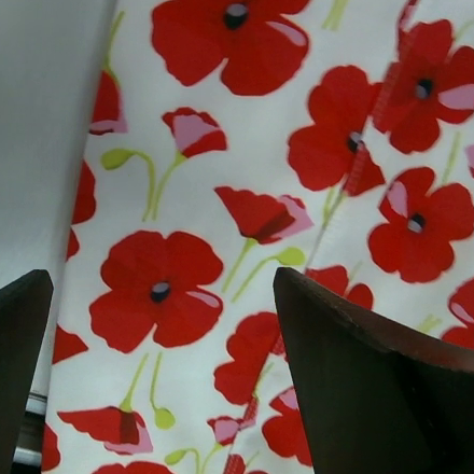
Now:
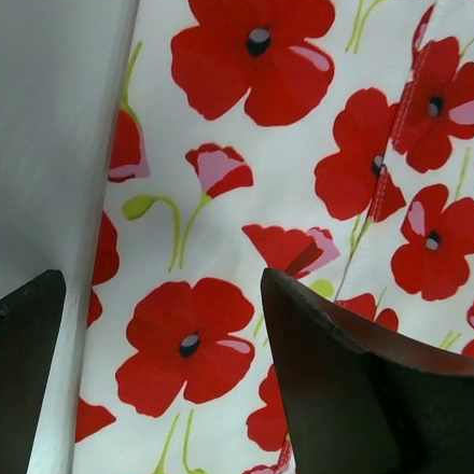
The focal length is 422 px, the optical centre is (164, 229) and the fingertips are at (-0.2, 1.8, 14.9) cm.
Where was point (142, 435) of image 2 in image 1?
[112, 368]
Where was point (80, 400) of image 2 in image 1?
[57, 326]
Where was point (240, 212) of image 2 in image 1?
[213, 173]
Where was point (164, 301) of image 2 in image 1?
[137, 247]
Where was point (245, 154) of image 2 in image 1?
[220, 120]
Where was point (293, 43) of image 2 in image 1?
[270, 18]
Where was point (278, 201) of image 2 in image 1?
[250, 167]
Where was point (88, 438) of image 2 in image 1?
[63, 362]
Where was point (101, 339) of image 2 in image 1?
[78, 274]
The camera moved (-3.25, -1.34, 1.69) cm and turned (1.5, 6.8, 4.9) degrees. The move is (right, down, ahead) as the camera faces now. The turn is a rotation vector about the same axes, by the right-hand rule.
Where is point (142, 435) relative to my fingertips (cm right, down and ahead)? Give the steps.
Match in image 1: (112, 368)
Lens distortion: small
Without the rotation = (112, 368) rotated by (-1.5, -6.8, -4.9) degrees = (73, 390)
Disparity in x = 73 - 142 = -69 px
Pixels from centre = 73 - 164 = -91 px
Depth = (focal length * move right - pixels from centre * move ahead) / disparity = (422 * (-3.25) - (-91) * 1.69) / (-69) = (-1371.5 - (-153.79)) / (-69) = -1217.71 / (-69) = 17.6 cm
Right of the camera ≈ -0.9 cm
Down from the camera ≈ 8.8 cm
Offset = (right, down, depth) - fingertips = (-0.9, 8.8, 17.6) - (-0.2, 1.8, 14.9) = (-0.7, 7.0, 2.7) cm
Is that point where the fingertips would close? no
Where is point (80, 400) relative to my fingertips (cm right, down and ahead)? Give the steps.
Match in image 1: (57, 326)
Lens distortion: small
Without the rotation = (57, 326) rotated by (-1.5, -6.8, -4.9) degrees = (11, 353)
Disparity in x = 11 - 80 = -69 px
Pixels from centre = 11 - 164 = -153 px
Depth = (focal length * move right - pixels from centre * move ahead) / disparity = (422 * (-3.25) - (-153) * 1.69) / (-69) = (-1371.5 - (-258.57)) / (-69) = -1112.93 / (-69) = 16.1 cm
Right of the camera = (x - centre x) * depth / focal length = (80 - 164) * 16.1 / 422 = -3.2 cm
Down from the camera = (y - centre y) * depth / focal length = (400 - 229) * 16.1 / 422 = 6.5 cm
Offset = (right, down, depth) - fingertips = (-3.2, 6.5, 16.1) - (-0.2, 1.8, 14.9) = (-3.0, 4.7, 1.2) cm
Is that point where the fingertips would close? no
